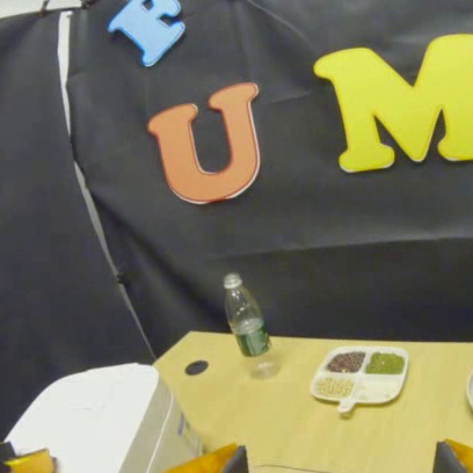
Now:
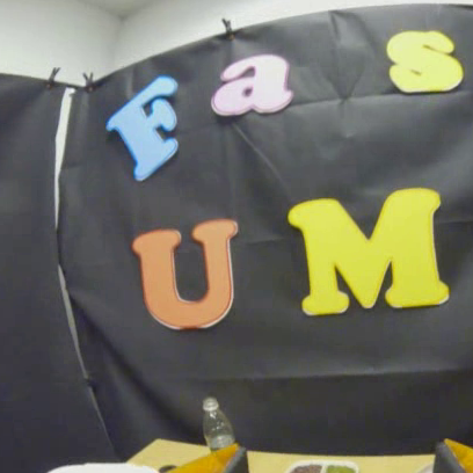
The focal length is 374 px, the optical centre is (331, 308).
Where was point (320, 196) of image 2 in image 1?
[350, 46]
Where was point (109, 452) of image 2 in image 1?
[148, 353]
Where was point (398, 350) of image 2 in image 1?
[456, 212]
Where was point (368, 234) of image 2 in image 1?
[411, 81]
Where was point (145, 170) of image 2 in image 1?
[153, 56]
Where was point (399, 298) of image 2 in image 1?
[455, 150]
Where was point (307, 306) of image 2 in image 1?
[345, 162]
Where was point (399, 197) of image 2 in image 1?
[444, 42]
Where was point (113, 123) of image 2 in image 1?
[114, 24]
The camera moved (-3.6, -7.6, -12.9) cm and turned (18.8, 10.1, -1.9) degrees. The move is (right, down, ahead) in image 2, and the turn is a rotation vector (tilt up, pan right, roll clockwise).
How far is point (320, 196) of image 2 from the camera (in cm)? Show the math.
In image 1: (350, 46)
Lens distortion: too large to triangulate
Depth ~ 88.9 cm
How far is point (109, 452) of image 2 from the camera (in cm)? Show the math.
In image 1: (148, 353)
Lens distortion: too large to triangulate
Depth ~ 98.8 cm
